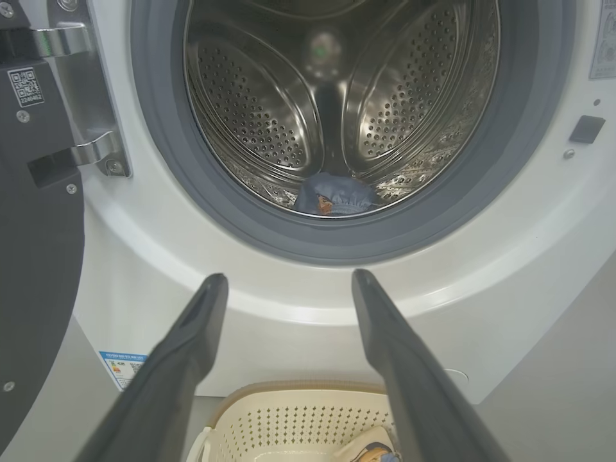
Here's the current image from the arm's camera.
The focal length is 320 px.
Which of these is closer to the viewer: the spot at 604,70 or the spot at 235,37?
spot at 604,70
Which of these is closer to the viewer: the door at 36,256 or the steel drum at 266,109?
door
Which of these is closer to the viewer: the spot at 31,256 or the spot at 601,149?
spot at 31,256
